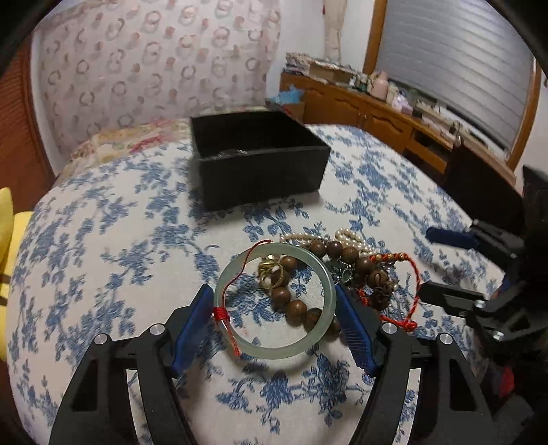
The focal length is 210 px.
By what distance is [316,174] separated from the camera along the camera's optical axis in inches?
8.37

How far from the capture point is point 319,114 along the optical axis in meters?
1.590

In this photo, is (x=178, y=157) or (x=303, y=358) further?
(x=178, y=157)

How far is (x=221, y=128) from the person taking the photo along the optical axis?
0.247m

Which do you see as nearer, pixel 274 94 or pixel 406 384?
pixel 406 384

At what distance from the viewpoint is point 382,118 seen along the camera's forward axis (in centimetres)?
112.0

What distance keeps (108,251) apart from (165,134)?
106.3 centimetres

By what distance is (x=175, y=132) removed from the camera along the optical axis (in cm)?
96.4

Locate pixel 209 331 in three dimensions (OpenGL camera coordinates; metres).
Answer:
(-0.042, -0.064, -0.122)

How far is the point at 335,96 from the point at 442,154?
36.75 inches

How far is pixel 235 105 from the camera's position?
1.815m

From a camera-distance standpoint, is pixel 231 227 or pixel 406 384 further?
pixel 231 227

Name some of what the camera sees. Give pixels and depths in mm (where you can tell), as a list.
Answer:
- brown wooden bead bracelet [343,254]
- open black box [260,164]: 176 mm
- wooden sideboard [376,109]: 1125 mm
- pale green jade bangle [298,351]

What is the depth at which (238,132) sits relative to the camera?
0.857ft

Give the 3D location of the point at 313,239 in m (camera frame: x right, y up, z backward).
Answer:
(0.034, -0.006, -0.178)

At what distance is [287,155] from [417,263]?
0.168 m

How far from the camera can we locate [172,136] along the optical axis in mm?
931

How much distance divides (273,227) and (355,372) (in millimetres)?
138
